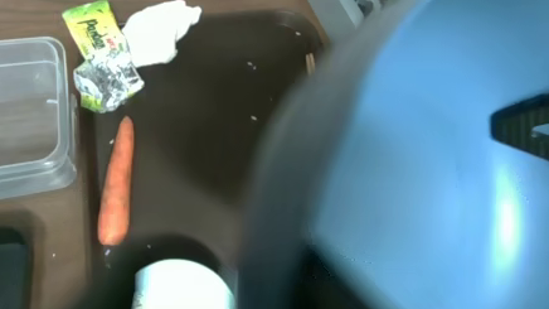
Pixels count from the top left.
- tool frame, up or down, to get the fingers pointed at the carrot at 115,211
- Down.
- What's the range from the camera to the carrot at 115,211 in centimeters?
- 39.3 centimetres.
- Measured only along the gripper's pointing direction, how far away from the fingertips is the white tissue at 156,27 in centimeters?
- 41.8 centimetres.
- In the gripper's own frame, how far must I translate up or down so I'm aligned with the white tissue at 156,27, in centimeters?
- 5.7 centimetres down.
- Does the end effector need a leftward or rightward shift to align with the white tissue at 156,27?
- Left.
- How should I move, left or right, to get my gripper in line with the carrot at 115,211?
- Left.
